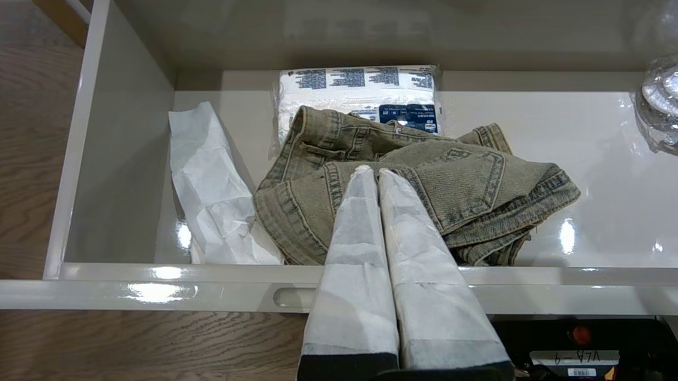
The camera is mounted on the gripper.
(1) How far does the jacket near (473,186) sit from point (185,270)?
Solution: 0.236m
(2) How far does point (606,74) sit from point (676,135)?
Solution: 0.114m
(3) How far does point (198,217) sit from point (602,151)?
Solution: 0.486m
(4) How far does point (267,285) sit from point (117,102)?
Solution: 0.246m
